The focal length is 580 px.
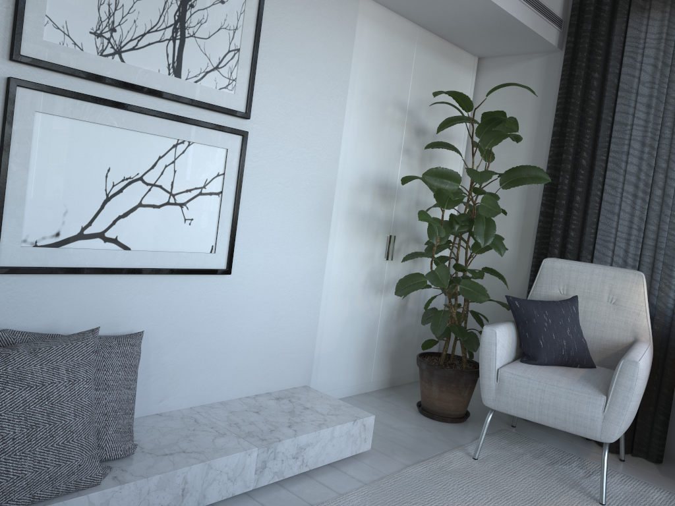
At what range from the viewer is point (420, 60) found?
2987mm

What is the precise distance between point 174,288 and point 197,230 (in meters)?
0.21

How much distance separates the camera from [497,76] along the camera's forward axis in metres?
3.30

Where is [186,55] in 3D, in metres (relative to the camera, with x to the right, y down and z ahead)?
(-0.49, -0.57, 1.89)

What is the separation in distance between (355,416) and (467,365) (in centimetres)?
84

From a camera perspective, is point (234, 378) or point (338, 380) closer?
point (234, 378)

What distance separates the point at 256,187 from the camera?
2184 mm

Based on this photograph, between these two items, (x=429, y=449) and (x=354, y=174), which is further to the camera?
(x=354, y=174)

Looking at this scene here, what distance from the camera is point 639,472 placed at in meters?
2.42

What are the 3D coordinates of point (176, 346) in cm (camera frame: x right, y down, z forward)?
(-55, 41, 202)

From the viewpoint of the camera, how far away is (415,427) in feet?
8.56

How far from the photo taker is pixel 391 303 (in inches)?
120

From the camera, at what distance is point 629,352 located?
2.16m

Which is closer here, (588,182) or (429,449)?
(429,449)

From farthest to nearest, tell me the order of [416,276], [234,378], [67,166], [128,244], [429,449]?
[416,276] → [429,449] → [234,378] → [128,244] → [67,166]

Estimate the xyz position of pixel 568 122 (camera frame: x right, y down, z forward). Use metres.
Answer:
(1.13, -0.52, 2.85)

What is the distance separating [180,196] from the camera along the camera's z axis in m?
1.94

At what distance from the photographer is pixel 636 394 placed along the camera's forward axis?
2050mm

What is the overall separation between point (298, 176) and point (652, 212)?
1.56 meters

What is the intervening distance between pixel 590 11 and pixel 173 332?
2411 millimetres

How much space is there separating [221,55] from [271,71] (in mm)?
240

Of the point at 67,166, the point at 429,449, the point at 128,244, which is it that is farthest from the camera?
the point at 429,449

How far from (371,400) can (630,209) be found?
59.6 inches
